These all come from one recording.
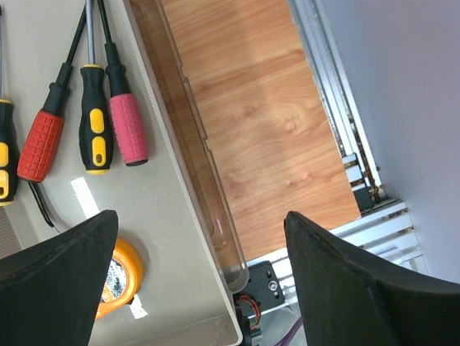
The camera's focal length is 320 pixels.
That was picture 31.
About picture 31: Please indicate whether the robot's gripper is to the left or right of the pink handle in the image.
right
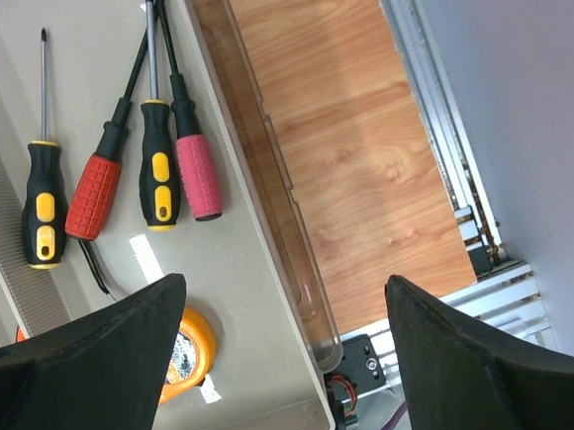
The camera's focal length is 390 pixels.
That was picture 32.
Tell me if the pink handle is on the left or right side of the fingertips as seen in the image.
left
